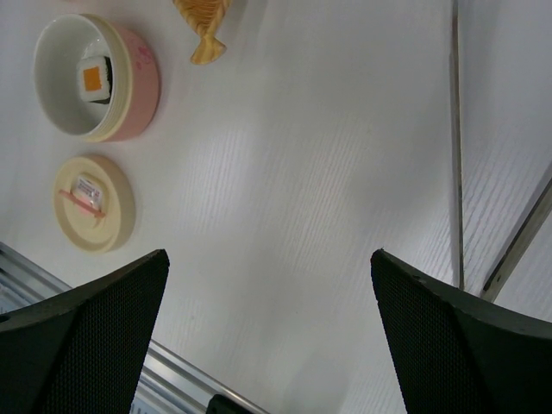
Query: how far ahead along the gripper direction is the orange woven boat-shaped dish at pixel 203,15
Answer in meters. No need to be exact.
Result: 0.21 meters
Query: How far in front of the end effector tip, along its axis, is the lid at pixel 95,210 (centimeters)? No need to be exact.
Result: 16 centimeters
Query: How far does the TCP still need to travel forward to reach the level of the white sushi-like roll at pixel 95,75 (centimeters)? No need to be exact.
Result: 23 centimeters
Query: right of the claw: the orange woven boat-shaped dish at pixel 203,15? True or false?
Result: False
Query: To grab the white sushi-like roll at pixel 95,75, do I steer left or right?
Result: Left
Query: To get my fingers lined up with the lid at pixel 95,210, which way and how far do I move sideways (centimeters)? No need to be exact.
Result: 20 centimeters to the left
